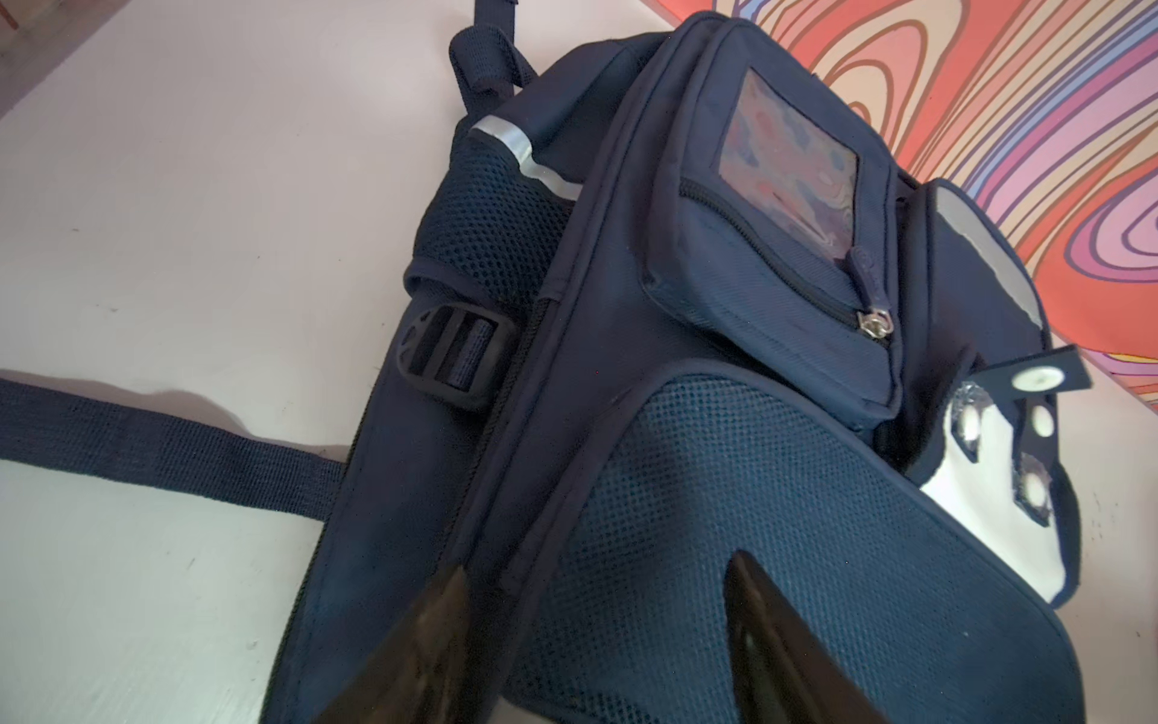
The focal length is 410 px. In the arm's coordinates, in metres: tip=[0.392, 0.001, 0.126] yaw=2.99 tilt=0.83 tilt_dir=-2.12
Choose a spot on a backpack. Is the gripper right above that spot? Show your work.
Backpack: at (721, 345)
Spot straight below the gripper: (581, 585)
Offset right in the picture ≈ 0.055 m
Offset up in the picture ≈ 0.063 m
Picture right, in the arm's axes = (cos(yaw), sin(yaw)) = (cos(2.99), sin(2.99)) = (-0.989, 0.151)
Picture up, in the arm's axes = (-sin(yaw), cos(yaw)) = (-0.151, -0.989)
Move = offset right * picture right + offset up * picture up = 0.055 * (-0.989, 0.151) + 0.063 * (-0.151, -0.989) = (-0.064, -0.054) m
Target = tip + move = (0.392, 0.001) + (-0.064, -0.054) = (0.328, -0.053) m
Length of the move = sqrt((-0.064)^2 + (-0.054)^2) = 0.084 m
Lined up (within 0.02 m)? 0.084 >= 0.02, so no
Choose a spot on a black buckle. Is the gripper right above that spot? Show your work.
Black buckle: at (456, 348)
Spot straight below the gripper: (581, 585)
Offset right in the picture ≈ -0.028 m
Offset up in the picture ≈ 0.064 m
Picture right, in the arm's axes = (cos(yaw), sin(yaw)) = (cos(2.99), sin(2.99)) = (-0.989, 0.151)
Picture up, in the arm's axes = (-sin(yaw), cos(yaw)) = (-0.151, -0.989)
Move = offset right * picture right + offset up * picture up = -0.028 * (-0.989, 0.151) + 0.064 * (-0.151, -0.989) = (0.018, -0.068) m
Target = tip + move = (0.392, 0.001) + (0.018, -0.068) = (0.410, -0.067) m
Length of the move = sqrt(0.018^2 + (-0.068)^2) = 0.070 m
Lined up (within 0.02 m)? 0.070 >= 0.02, so no
